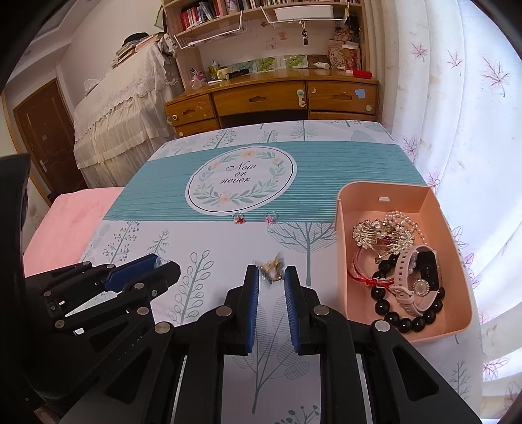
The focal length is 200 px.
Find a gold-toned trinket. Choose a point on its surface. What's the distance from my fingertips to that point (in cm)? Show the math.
Where the fingertips would meet: pixel (270, 279), depth ≈ 12.9 cm
Gold-toned trinket: pixel (271, 270), depth ≈ 20.9 cm
Ahead = object depth - fingertip depth = 20.9 - 12.9 = 8.0 cm
Right of the fingertips ≈ 0.2 cm
Down from the fingertips ≈ 1.2 cm
Distance = √(ahead² + right² + down²) = √(8.0² + 0.2² + 1.2²) = 8.1 cm
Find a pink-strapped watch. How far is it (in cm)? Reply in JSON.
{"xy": [414, 277], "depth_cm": 16.4}
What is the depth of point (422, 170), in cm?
42.2
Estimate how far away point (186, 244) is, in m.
0.252
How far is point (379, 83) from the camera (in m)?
0.625
